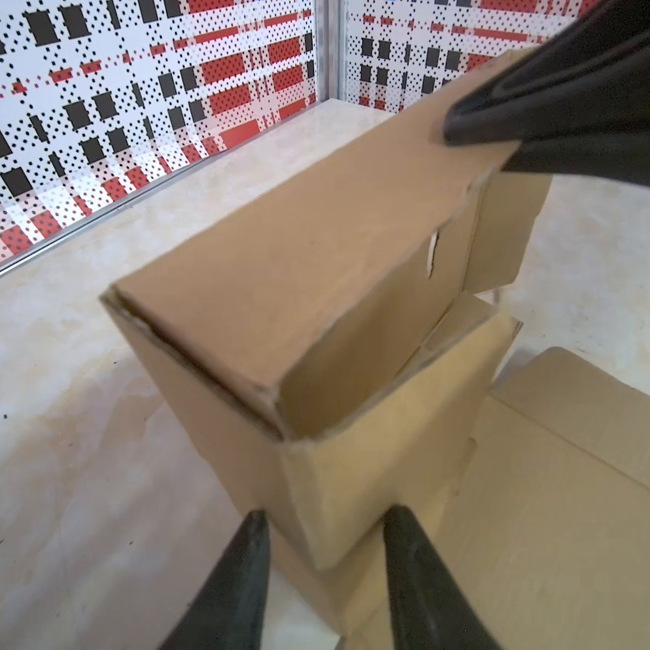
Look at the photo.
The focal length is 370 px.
The cardboard at (303, 296): does the gripper go up or down in its camera picture to point straight at it? Answer in a sentence.

Camera frame says up.

Lateral offset, tool tip to the box at (617, 533) in millimetres? A rough figure will do. Tell me briefly.

144 millimeters right, roughly.

Along the gripper's forward direction, how far do the fingertips have left to the box at (617, 533) in millimetres? A rough figure will do. Tell me briefly.

Roughly 54 millimeters ahead of the tips.

left/right distance from the fingertips to the cardboard at (303, 296)
Give it in millimetres. A rough figure will do. Tell me briefly.

From here, 3 millimeters left.

How much up or down, in tool terms, separates the jaws' aim from the box at (617, 533) in millimetres? A rough figure will do. Tell me briefly.

Should be 80 millimeters down.

